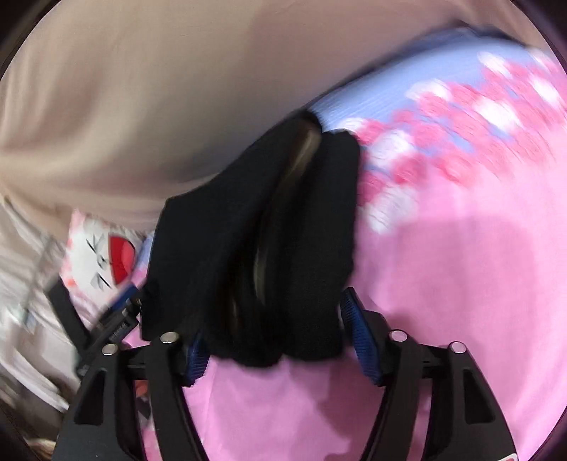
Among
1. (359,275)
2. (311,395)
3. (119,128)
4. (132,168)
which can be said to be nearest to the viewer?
(311,395)

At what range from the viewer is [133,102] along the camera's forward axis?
0.172m

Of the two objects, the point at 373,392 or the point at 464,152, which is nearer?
the point at 373,392

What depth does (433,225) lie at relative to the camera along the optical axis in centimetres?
10.8

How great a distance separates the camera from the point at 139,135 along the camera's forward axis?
21.7 cm

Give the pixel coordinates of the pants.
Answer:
(283, 230)

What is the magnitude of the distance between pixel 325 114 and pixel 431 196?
0.597 feet

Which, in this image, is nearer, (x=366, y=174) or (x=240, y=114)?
(x=366, y=174)

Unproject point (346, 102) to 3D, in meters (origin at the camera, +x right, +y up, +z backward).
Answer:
(0.072, 0.161, -0.219)

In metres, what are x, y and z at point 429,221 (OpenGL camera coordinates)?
(0.085, 0.009, -0.110)

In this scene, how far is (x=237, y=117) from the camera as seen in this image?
0.767ft

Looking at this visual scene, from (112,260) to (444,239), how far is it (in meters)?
0.834

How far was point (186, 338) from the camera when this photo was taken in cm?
7.9

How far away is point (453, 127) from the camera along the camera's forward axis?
0.118 meters

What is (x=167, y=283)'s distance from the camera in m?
0.195

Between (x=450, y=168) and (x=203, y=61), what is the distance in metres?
0.232

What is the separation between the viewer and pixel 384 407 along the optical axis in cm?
4.3

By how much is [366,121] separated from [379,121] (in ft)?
0.053
